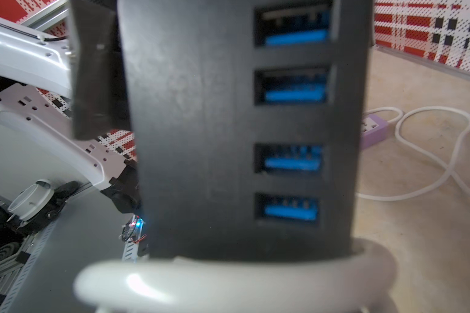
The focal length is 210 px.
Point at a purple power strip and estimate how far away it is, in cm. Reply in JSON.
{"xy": [373, 125], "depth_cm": 41.2}
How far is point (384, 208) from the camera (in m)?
0.33
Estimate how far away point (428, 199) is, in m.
0.32
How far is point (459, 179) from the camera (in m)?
0.32
